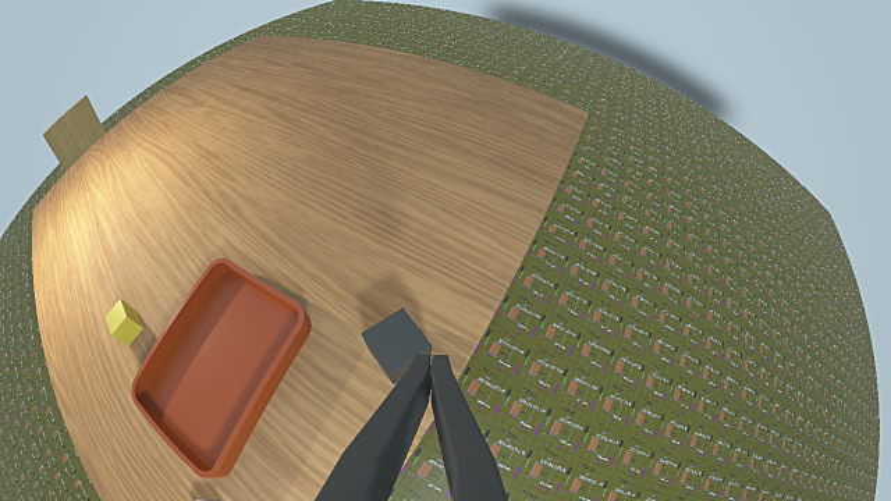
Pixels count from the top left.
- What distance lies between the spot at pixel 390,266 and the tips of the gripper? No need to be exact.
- 214 mm
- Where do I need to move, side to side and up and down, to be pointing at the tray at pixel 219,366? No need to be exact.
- left: 245 mm, then down: 72 mm
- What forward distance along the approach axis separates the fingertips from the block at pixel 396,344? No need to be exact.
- 96 mm
